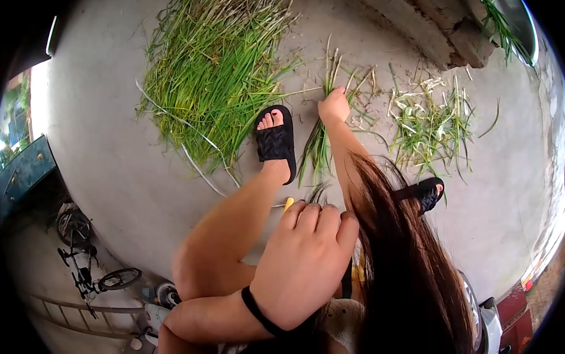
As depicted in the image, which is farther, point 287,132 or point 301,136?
point 301,136

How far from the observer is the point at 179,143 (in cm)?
65.5

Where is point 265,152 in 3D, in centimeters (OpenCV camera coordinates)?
(-4.7, -6.6, 51.5)

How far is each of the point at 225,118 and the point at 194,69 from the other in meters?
0.19

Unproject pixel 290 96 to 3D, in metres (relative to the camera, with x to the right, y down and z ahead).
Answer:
(0.023, -0.227, 0.510)

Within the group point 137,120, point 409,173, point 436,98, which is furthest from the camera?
point 137,120

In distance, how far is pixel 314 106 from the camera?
520mm

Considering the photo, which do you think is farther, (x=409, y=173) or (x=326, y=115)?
(x=409, y=173)

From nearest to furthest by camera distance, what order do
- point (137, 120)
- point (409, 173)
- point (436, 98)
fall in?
point (436, 98) < point (409, 173) < point (137, 120)

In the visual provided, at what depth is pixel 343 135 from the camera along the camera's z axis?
0.35 meters

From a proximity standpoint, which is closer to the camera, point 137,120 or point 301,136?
point 301,136

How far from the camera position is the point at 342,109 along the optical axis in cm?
43.2

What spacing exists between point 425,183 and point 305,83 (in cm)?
53.1

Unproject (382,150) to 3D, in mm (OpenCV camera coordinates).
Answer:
(311, -82, 535)

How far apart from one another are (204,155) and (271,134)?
11.98 inches

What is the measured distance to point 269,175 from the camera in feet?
1.61

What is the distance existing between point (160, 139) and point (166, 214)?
462 millimetres

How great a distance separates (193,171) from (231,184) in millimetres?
169

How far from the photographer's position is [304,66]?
465 mm

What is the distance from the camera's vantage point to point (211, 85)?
481mm

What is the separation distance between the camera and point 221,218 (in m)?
0.32

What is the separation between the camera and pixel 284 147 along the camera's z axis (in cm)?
51.1

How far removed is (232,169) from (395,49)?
2.161 ft
